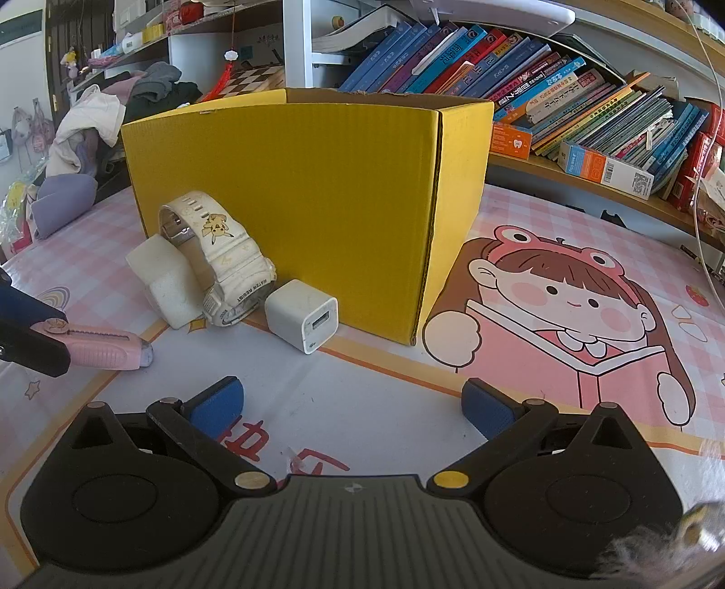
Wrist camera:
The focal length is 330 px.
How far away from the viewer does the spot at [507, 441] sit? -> Approximately 2.7 in
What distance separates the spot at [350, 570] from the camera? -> Approximately 1.3 in
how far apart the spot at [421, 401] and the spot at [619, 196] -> Approximately 16.5 in
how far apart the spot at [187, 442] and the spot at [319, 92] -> Approximately 14.3 in
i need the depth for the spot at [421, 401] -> Approximately 6.0 in
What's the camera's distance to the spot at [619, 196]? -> Approximately 13.1 in
